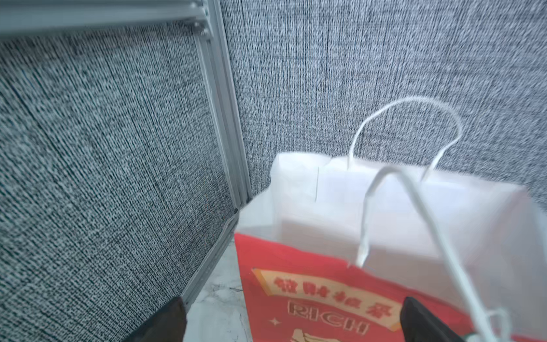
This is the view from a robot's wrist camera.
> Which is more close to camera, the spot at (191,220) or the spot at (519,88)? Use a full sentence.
The nearer to the camera, of the spot at (191,220) and the spot at (519,88), is the spot at (519,88).
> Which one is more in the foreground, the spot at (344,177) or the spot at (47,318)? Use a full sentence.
Between the spot at (344,177) and the spot at (47,318), the one more in the foreground is the spot at (344,177).
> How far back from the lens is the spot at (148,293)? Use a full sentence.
The distance from the camera to the spot at (148,293) comes out to 0.364 metres.
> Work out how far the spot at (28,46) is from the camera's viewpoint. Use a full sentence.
In camera coordinates, the spot at (28,46) has a depth of 0.216 metres.
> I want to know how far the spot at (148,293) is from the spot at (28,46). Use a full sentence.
The segment joining the spot at (148,293) and the spot at (28,46) has a length of 0.330 metres.
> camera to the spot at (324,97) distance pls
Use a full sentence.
From the viewpoint of this photo, the spot at (324,97) is 0.406 metres away.
